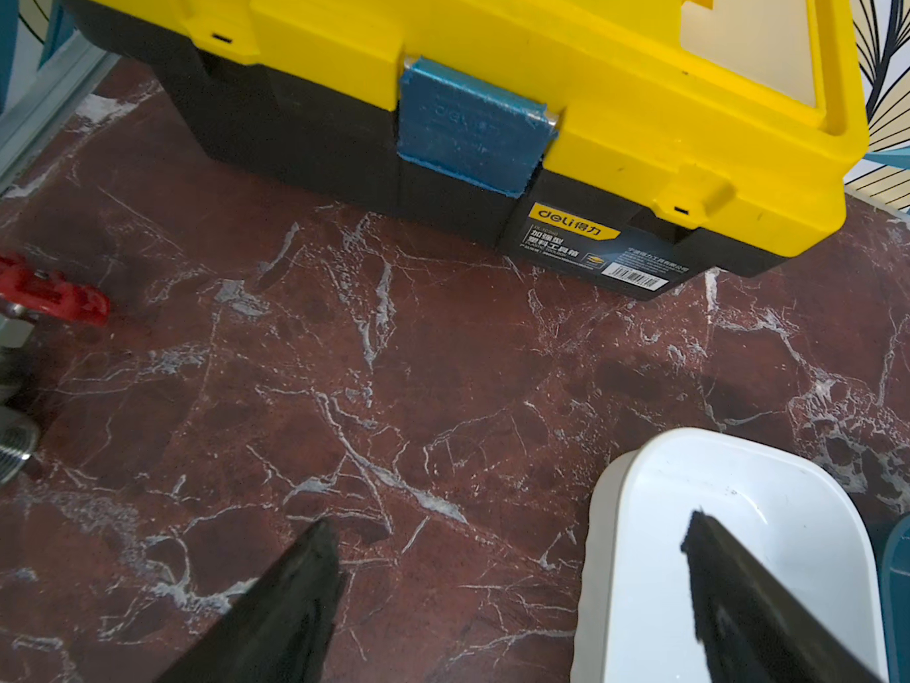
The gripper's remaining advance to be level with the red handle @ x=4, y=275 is 113 mm.
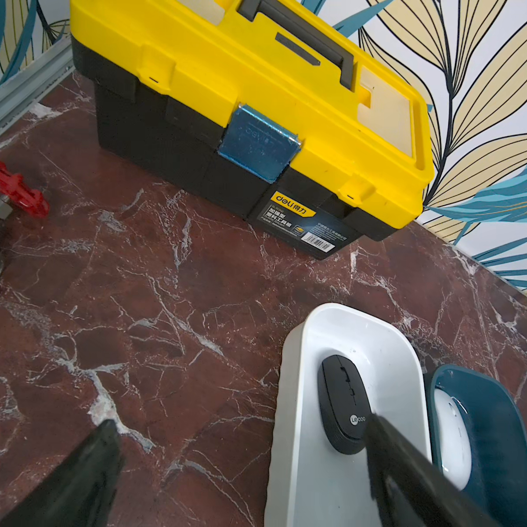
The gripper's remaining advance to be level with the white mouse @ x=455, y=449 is 167 mm.
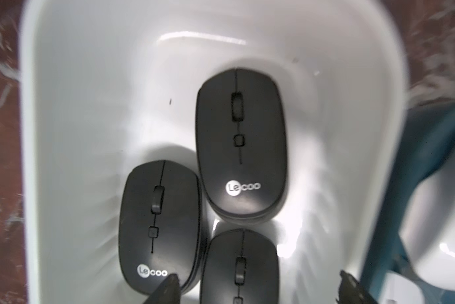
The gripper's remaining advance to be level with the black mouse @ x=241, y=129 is 64 mm.
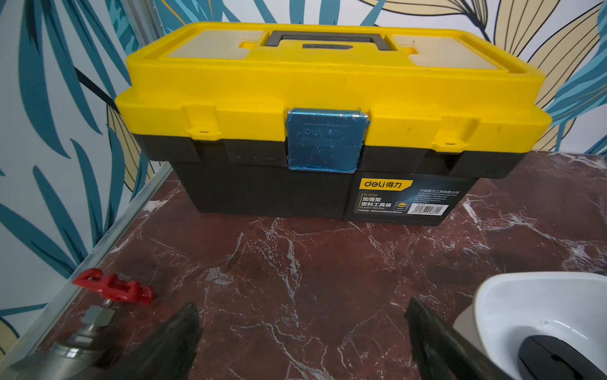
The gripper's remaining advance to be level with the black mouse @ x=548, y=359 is 35 mm.
